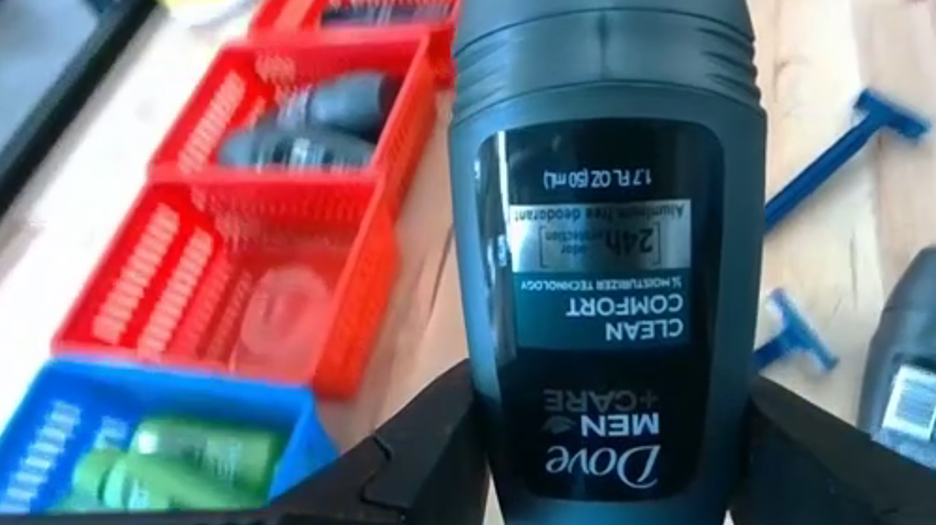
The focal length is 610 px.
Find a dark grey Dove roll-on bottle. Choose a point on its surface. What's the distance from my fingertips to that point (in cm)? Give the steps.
Where the fingertips would meet: at (601, 388), depth ≈ 11.0 cm
Dark grey Dove roll-on bottle: at (608, 132), depth ≈ 7.4 cm
Forward = object depth - fingertip depth = 7.4 - 11.0 = -3.6 cm
Right of the fingertips ≈ -0.2 cm
Down from the fingertips ≈ -3.7 cm
Straight-line distance = √(forward² + right² + down²) = √((-3.6)² + (-0.2)² + (-3.7)²) = 5.2 cm
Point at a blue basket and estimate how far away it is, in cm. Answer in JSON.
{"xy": [92, 398], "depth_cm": 30.0}
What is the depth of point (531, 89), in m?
0.075
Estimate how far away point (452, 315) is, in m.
0.324
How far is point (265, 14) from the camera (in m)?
0.407
